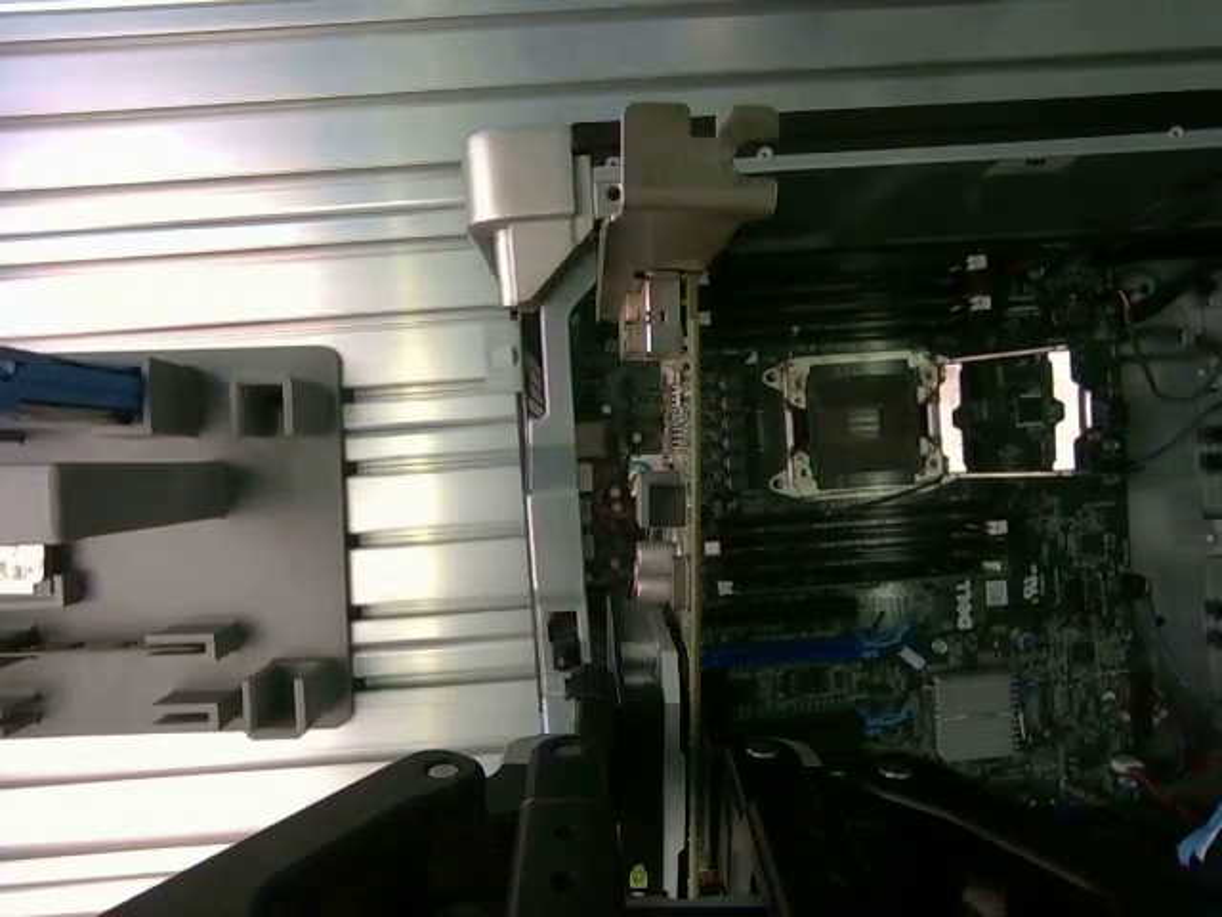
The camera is 41 centimetres above the table.
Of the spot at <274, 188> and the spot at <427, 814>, the spot at <274, 188> is lower.
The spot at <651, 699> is 28 centimetres above the table.
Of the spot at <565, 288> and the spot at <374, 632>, the spot at <374, 632> is lower.
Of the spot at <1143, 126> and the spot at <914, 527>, the spot at <914, 527> is lower.
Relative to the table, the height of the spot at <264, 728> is 4 centimetres.
